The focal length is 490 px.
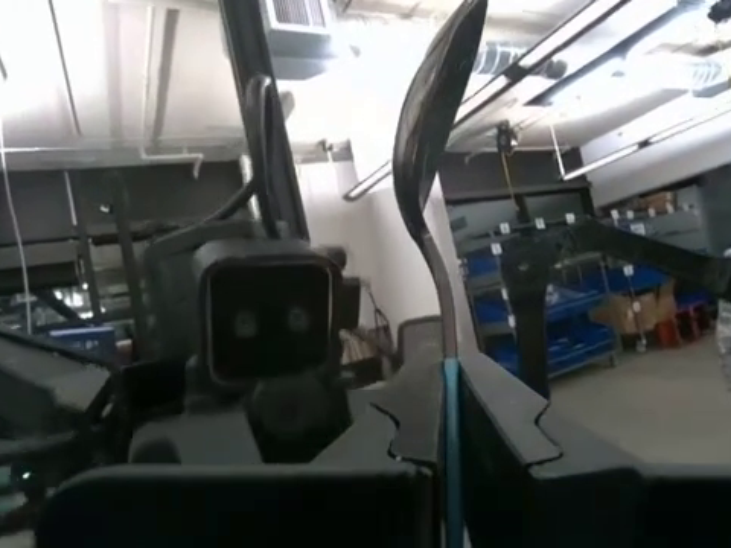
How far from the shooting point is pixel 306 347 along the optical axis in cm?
19.2

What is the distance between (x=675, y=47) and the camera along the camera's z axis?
13.046 feet

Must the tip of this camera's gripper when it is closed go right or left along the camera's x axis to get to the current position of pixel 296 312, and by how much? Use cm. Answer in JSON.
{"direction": "left", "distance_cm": 4.5}

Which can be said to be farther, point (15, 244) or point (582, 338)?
point (582, 338)

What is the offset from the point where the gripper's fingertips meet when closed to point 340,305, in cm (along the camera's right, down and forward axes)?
(-2.8, -0.8, 8.9)

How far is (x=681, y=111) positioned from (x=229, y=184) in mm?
4695

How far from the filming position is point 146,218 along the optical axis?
4.405 metres

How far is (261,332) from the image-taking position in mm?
187

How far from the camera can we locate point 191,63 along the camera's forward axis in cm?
350.0

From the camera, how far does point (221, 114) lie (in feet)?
13.529

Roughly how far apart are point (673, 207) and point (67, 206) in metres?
5.881

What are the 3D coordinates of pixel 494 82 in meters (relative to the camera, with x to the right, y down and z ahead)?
(0.808, -1.196, 3.033)

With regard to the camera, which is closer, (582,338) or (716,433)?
(716,433)

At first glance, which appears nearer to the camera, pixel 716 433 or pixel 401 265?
pixel 716 433

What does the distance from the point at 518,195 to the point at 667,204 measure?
1642 millimetres

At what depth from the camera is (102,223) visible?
416.6 cm

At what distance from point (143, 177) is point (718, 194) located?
18.657ft

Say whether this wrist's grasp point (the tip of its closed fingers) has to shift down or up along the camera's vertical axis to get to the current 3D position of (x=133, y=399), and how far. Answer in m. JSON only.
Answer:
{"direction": "down", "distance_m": 0.040}

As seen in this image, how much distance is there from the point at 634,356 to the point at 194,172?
4.885 m

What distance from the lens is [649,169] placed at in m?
5.290

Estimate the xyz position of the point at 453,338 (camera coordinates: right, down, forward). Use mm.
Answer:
(19, 14, 103)

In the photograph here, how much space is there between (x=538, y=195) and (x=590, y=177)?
0.760 metres

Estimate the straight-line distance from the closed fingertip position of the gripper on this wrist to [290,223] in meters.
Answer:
0.425

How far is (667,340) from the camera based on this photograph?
16.866 feet

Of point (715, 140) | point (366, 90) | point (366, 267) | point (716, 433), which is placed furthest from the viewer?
point (715, 140)

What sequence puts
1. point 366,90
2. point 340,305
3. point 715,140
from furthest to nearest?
point 715,140 → point 366,90 → point 340,305

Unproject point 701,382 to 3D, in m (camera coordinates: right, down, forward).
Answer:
(2.795, 0.907, 3.858)
